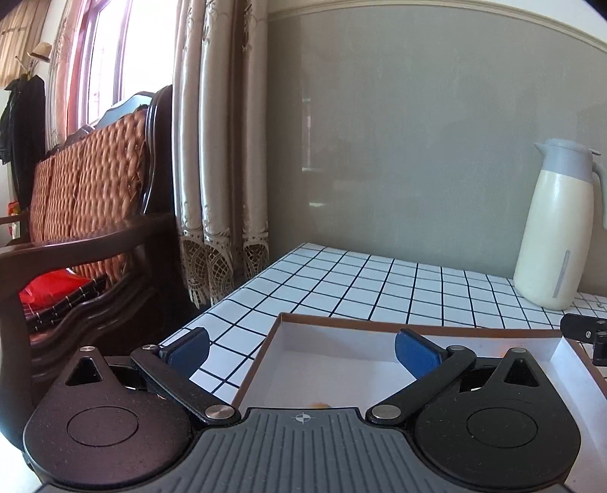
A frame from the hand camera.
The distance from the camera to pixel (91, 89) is 113.3cm.
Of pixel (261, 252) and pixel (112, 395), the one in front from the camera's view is pixel (112, 395).
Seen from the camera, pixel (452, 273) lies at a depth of 46.4cm.
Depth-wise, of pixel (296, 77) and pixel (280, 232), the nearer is pixel (296, 77).
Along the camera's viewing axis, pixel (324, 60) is 48.4cm out.
